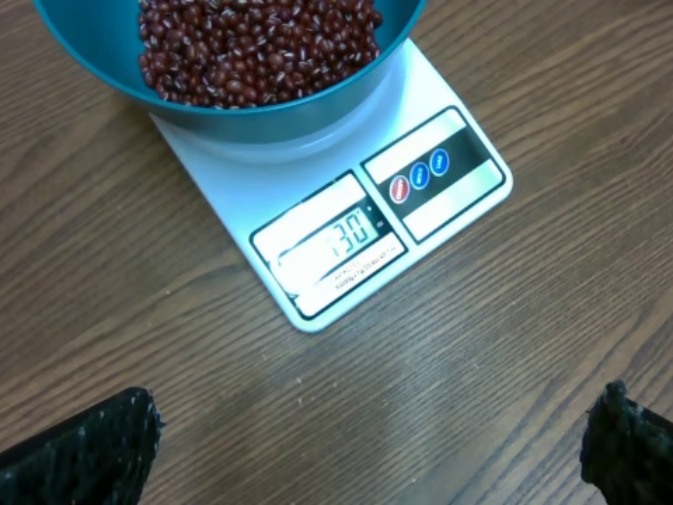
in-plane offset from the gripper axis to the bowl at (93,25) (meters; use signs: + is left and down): (0.13, -0.08)
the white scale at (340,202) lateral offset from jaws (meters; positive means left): 0.02
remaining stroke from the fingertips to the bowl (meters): 0.16
